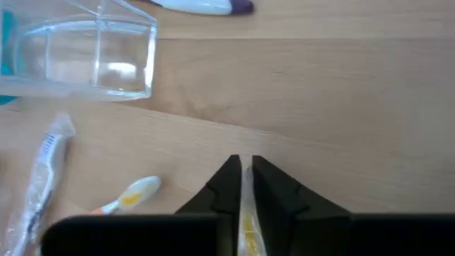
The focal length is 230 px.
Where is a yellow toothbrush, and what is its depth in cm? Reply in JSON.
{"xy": [143, 188], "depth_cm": 14.3}
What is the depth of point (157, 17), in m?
0.149
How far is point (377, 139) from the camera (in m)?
0.098
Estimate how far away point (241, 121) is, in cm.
12.4
